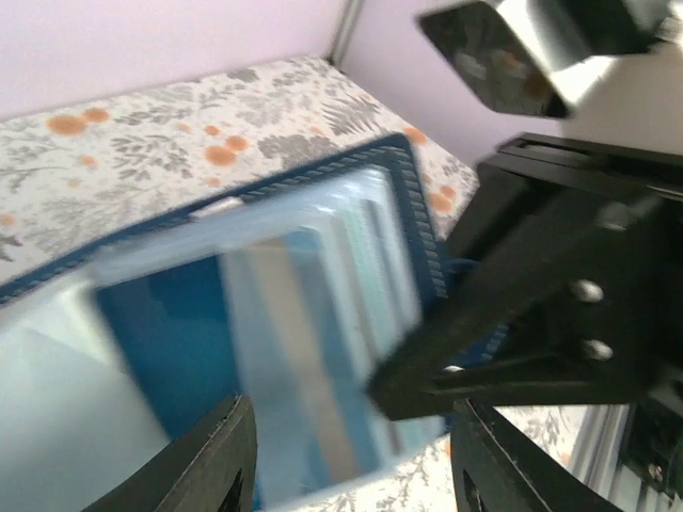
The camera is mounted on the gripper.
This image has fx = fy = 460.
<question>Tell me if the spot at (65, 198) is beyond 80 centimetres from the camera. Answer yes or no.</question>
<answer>No</answer>
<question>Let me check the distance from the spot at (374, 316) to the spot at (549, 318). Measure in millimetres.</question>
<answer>Approx. 56 millimetres</answer>
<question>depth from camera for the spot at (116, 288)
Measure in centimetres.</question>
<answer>Approx. 10.8 centimetres</answer>
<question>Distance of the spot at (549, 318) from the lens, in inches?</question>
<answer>Approx. 5.5 inches</answer>
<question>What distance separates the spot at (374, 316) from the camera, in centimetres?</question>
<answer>Approx. 12.5 centimetres</answer>
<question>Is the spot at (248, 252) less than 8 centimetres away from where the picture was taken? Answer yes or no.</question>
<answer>No</answer>
